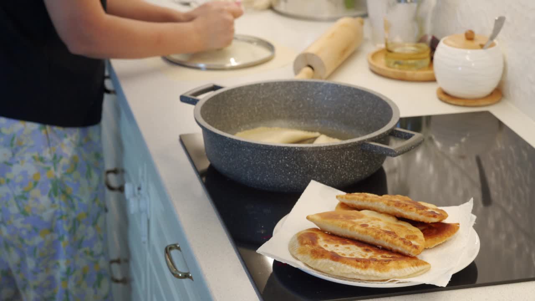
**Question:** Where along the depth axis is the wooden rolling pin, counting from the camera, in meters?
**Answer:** roughly 1.74 m

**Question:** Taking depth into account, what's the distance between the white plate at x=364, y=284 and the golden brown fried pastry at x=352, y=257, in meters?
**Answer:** roughly 0.03 m

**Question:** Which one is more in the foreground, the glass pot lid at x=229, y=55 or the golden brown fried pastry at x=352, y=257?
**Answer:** the golden brown fried pastry

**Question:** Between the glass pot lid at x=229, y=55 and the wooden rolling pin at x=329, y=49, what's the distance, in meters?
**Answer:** roughly 0.26 m

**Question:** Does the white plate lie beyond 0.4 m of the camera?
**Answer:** yes

